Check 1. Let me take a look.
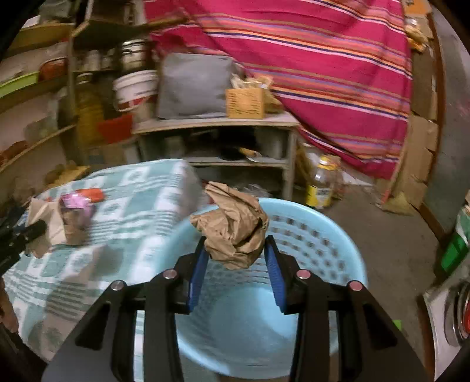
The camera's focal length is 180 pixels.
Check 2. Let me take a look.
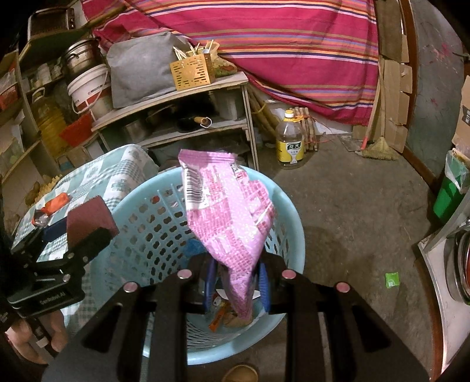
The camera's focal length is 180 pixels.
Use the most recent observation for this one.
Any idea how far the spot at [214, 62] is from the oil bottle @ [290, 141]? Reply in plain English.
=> Straight-line distance, the spot at [214, 62] to the oil bottle @ [290, 141]: 56.0 centimetres.
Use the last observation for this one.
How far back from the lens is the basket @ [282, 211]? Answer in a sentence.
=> From where the picture was taken, the basket @ [282, 211] is about 19.1 centimetres away.
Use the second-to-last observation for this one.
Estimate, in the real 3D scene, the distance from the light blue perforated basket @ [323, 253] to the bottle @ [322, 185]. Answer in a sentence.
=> A straight line from the light blue perforated basket @ [323, 253] to the bottle @ [322, 185] would be 80.1 centimetres long.
